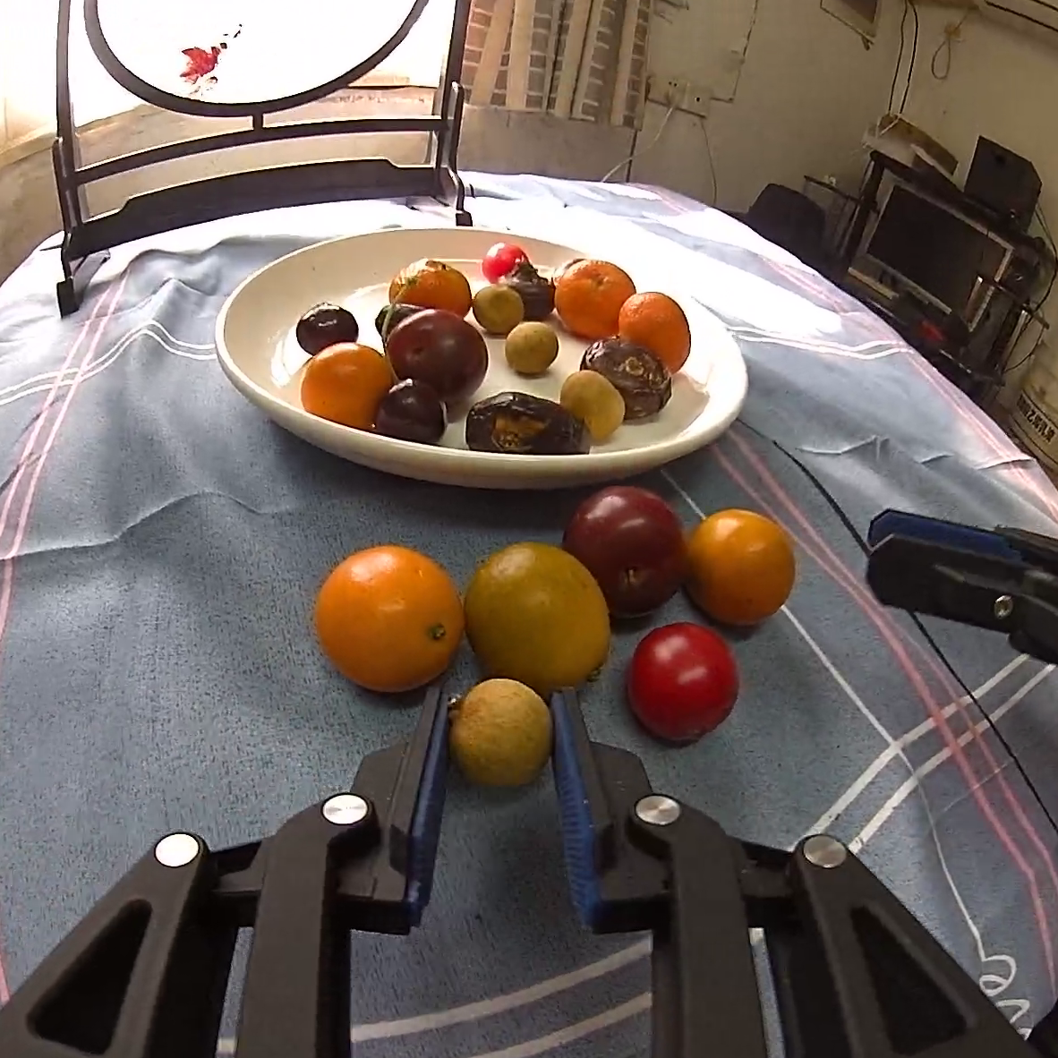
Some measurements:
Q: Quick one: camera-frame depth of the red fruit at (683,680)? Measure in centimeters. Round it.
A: 13 cm or so.
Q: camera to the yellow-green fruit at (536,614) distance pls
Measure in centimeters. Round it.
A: 13 cm from the camera.
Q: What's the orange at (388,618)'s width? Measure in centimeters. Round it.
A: 4 cm, roughly.
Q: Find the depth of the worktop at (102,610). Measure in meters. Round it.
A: It's 0.15 m away.
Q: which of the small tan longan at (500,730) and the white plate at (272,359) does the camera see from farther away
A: The white plate, I'd say.
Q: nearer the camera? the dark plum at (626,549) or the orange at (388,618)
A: It's the orange.
